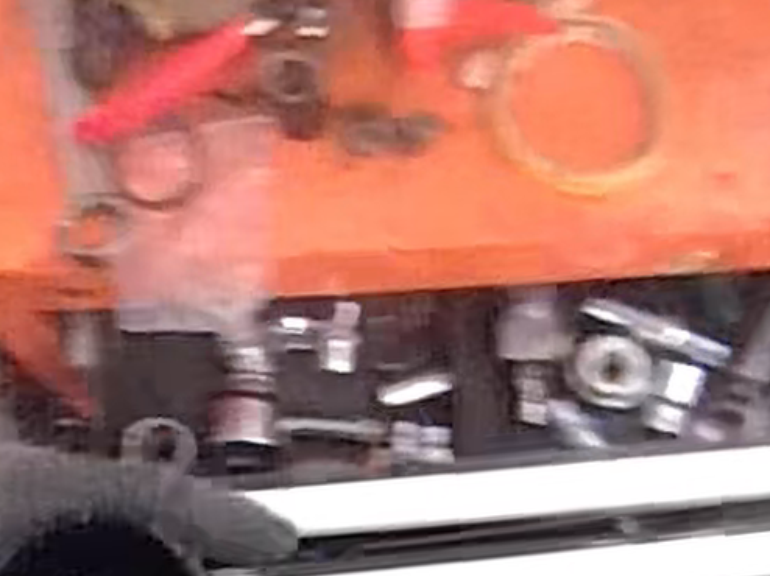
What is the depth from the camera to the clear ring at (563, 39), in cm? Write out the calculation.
Opposite edges: (482, 105), (668, 105)
True span across the view ~ 8.9 cm
Span in the image = 668 - 482 = 186 px
Focal length ~ 1240 px
Depth = focal length * true span / span in the image = 1240 * 8.9 / 186 = 59.3 cm
